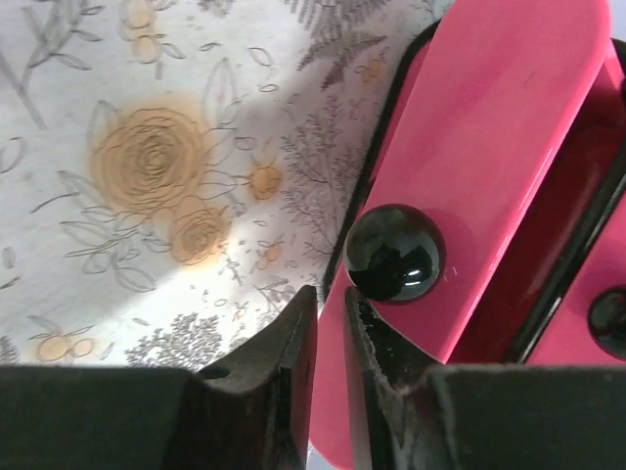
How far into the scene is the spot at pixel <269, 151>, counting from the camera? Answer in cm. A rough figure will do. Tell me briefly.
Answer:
Depth: 19 cm.
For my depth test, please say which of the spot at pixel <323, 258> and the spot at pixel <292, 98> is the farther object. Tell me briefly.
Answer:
Probably the spot at pixel <323, 258>.
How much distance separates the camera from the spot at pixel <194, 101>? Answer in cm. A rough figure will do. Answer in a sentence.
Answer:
I'd estimate 15 cm.
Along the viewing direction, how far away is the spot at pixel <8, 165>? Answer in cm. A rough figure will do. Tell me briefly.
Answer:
Roughly 12 cm.
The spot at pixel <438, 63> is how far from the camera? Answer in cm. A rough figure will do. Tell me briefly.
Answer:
Roughly 14 cm from the viewpoint.
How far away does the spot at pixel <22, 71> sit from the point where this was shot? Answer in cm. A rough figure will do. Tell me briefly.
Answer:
About 11 cm from the camera.
